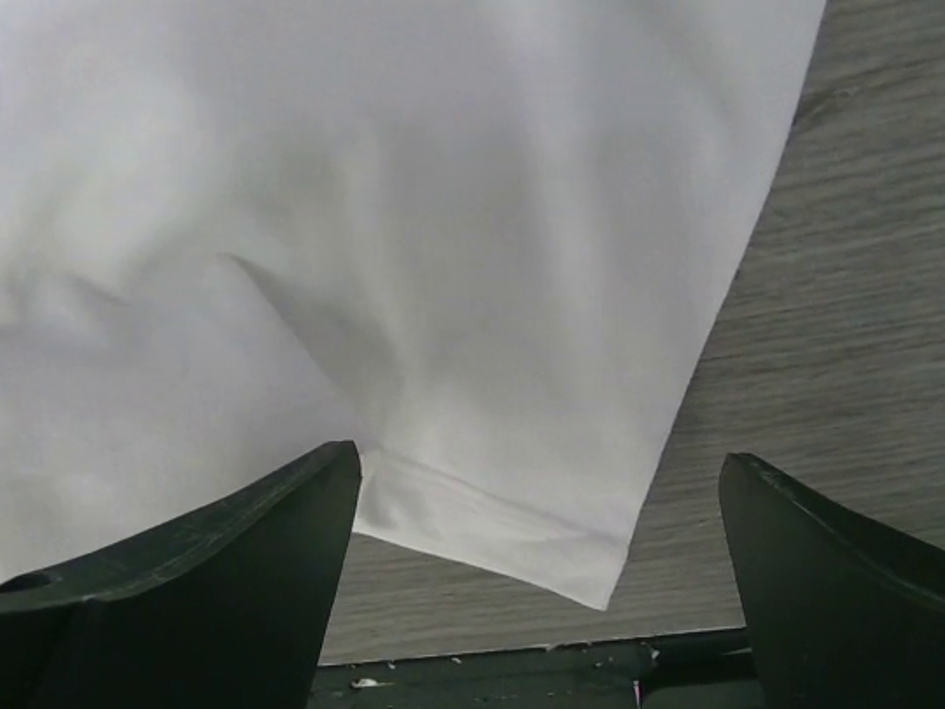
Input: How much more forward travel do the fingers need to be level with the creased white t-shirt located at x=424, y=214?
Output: about 5 cm
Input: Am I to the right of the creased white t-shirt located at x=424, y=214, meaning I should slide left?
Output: yes
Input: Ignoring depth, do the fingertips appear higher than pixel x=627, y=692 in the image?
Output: yes
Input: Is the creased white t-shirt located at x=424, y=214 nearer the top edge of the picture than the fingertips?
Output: yes
